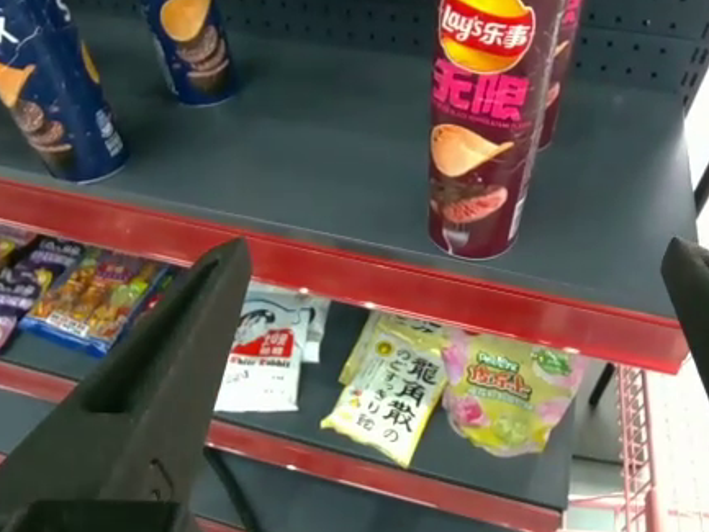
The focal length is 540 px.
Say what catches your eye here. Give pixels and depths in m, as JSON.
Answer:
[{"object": "maroon can", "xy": [488, 120], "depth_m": 0.289}]

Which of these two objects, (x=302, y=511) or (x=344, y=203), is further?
(x=302, y=511)

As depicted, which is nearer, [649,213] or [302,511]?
[649,213]

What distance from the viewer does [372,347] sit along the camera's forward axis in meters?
0.788

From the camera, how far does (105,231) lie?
1.506 feet

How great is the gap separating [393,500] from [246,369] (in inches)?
18.09

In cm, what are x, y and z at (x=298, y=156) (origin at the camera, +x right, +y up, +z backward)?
(-4.7, 9.3, -47.3)

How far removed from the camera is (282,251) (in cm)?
40.5

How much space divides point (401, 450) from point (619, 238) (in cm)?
43.8

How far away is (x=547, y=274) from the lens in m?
0.353

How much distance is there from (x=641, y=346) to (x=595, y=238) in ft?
0.271

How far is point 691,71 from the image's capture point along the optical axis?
0.496 metres

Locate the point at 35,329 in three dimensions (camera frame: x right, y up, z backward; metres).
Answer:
(-0.483, -0.099, -0.878)

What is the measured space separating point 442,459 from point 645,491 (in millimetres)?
271

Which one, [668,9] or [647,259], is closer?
[647,259]

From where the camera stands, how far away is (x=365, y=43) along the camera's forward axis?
59.9 centimetres

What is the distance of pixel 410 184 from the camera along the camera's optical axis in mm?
436

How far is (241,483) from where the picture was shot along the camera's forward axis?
1.099 metres
